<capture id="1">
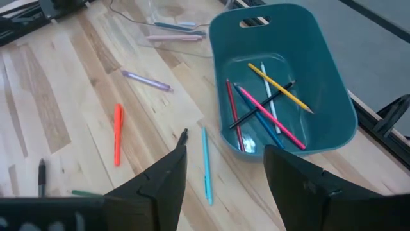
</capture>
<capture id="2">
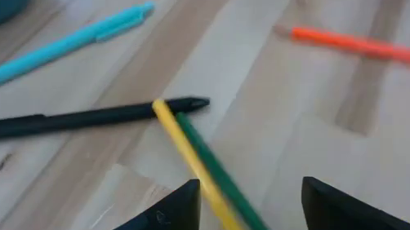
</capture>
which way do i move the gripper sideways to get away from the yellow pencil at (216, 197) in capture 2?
right

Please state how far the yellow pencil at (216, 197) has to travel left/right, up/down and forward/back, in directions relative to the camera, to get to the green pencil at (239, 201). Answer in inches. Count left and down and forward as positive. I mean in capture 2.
-0.5, +0.1, +0.1

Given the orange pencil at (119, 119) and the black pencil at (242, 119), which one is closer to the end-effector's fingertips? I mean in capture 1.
black pencil

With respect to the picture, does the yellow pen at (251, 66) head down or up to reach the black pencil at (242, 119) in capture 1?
down

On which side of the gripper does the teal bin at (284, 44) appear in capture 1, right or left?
right

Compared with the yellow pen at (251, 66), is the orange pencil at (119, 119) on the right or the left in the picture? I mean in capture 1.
left

